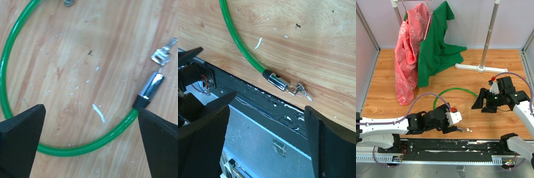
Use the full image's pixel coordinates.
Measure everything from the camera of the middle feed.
Am I, at my fingertips, closer than 7 centimetres to the key at pixel (301, 90)?
=> Nope
